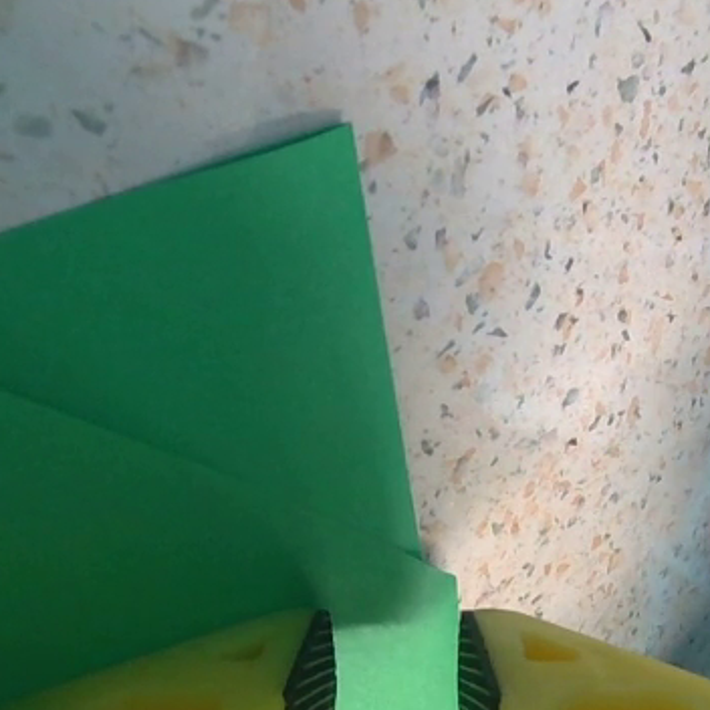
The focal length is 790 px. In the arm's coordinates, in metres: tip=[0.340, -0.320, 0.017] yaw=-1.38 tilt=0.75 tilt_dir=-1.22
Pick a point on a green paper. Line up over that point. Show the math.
Green paper: at (194, 315)
Going straight down, the gripper lands at: (364, 622)
Offset right in the image ≈ -0.019 m
Offset up in the image ≈ 0.044 m
Image right, in the arm's axes = (cos(yaw), sin(yaw)) = (cos(-1.38), sin(-1.38)) = (0.190, -0.982)
Image up, in the arm's axes = (-sin(yaw), cos(yaw)) = (0.982, 0.190)
Move = offset right · image right + offset up · image up = -0.019 · (0.190, -0.982) + 0.044 · (0.982, 0.190) = (0.040, 0.027) m
New position = tip + move = (0.340, -0.320) + (0.040, 0.027) = (0.380, -0.293) m
Distance to move = √(0.040² + 0.027²) = 0.048 m
Lined up already (within 0.02 m)? 0.048 ≥ 0.02, so no
